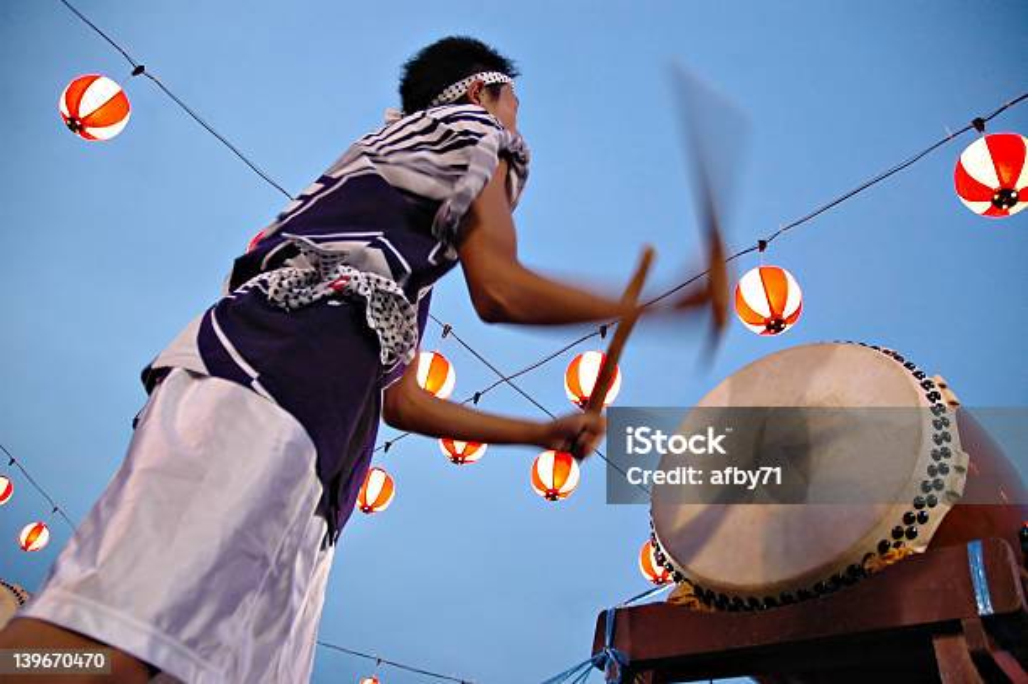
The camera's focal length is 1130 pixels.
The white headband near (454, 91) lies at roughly 6.2 ft from the camera.
